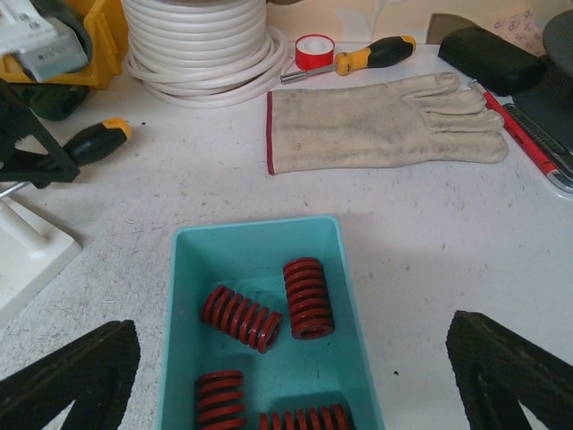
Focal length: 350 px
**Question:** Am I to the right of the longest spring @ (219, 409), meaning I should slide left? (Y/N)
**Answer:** Y.

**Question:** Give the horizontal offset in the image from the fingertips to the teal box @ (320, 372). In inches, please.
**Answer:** It's 0.9 in right.

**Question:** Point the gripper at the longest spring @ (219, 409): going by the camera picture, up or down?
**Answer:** Move the hand down.

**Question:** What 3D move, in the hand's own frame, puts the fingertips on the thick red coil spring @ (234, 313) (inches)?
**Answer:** Go 1.5 in left, 3.8 in down and 4.3 in forward.

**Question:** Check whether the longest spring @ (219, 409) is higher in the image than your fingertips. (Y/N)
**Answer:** N.

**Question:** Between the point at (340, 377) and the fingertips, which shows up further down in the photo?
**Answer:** The point at (340, 377) is further down in the photo.

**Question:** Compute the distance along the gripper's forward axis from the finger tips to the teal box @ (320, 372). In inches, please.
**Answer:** 3.7 in in the pointing direction.

